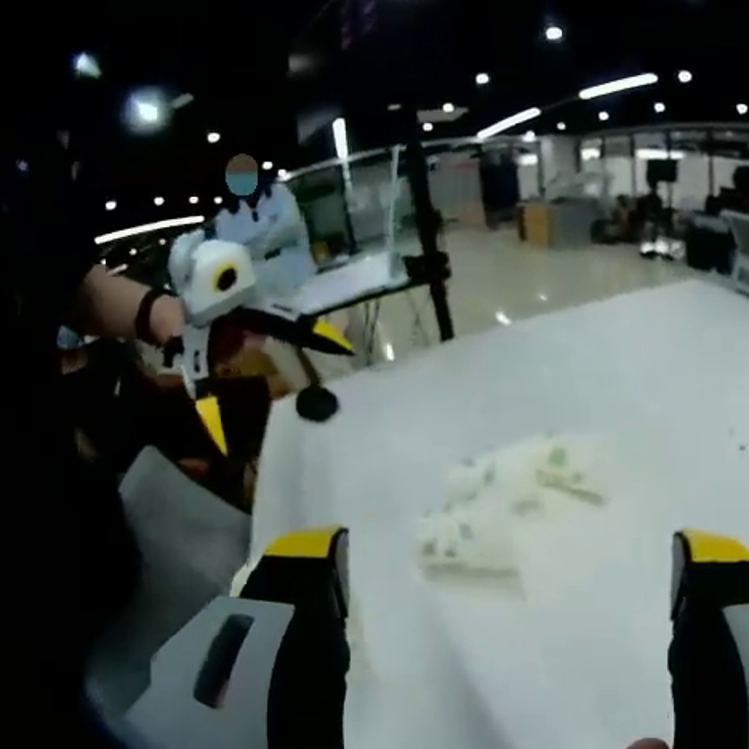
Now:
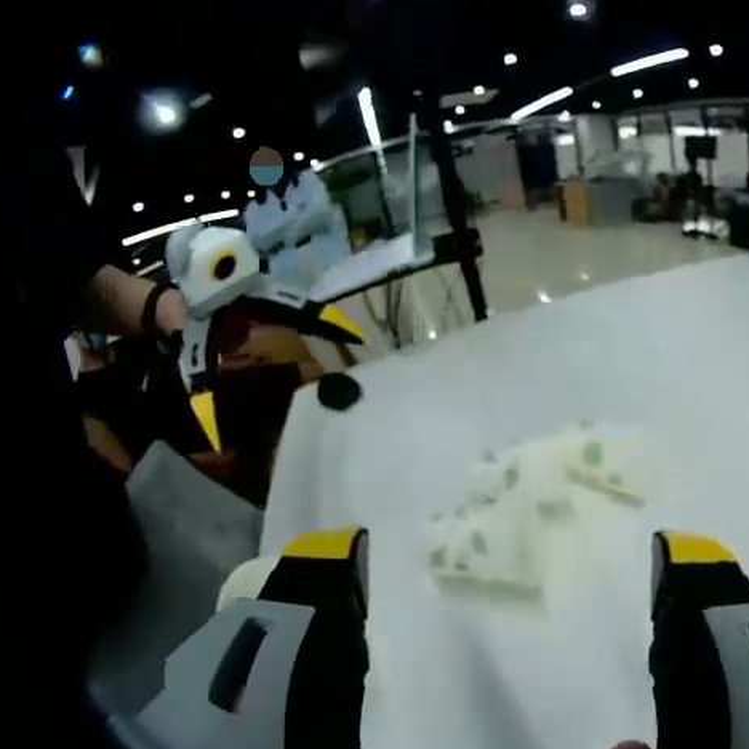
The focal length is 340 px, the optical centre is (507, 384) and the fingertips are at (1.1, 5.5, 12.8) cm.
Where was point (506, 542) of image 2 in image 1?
[489, 532]
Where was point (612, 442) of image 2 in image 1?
[575, 447]
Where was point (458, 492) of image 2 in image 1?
[438, 494]
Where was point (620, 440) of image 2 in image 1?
[583, 446]
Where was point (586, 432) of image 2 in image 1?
[552, 440]
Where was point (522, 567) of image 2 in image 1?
[504, 551]
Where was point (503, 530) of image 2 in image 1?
[485, 523]
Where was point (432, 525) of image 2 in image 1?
[423, 520]
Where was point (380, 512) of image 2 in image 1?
[365, 514]
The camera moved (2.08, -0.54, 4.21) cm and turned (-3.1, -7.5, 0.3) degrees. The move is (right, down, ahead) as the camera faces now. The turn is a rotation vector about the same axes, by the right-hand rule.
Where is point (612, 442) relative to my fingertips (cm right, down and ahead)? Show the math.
Match in image 1: (575, 447)
Lens distortion: too large to triangulate
Estimated depth ≈ 25.9 cm
Right of the camera ≈ 8.4 cm
Down from the camera ≈ 4.7 cm
From the fingertips = (right, down, depth) - fingertips = (8.4, 4.7, 25.9) - (1.1, 5.5, 12.8) = (7.3, -0.8, 13.1) cm
Between the fingers? no
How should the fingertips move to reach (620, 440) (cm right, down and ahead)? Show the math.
Match in image 1: (583, 446)
Lens distortion: too large to triangulate
Estimated depth ≈ 25.7 cm
Right of the camera ≈ 9.0 cm
Down from the camera ≈ 4.5 cm
From the fingertips = (right, down, depth) - fingertips = (9.0, 4.5, 25.7) - (1.1, 5.5, 12.8) = (7.9, -1.0, 12.9) cm
Between the fingers? no
